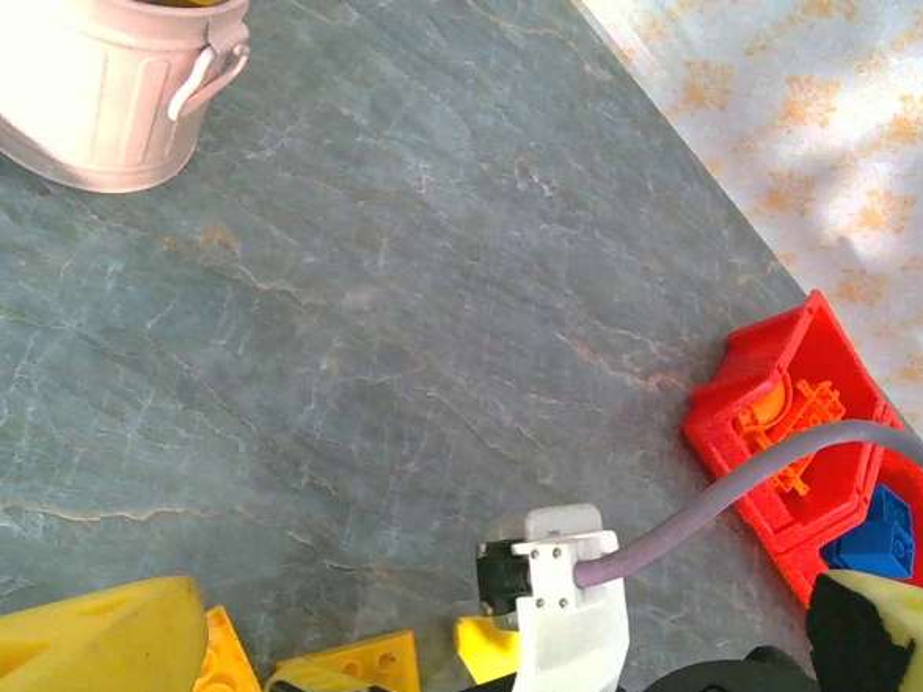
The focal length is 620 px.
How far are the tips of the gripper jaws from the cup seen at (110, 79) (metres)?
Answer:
about 0.23 meters
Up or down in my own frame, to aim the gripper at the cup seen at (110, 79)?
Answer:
up
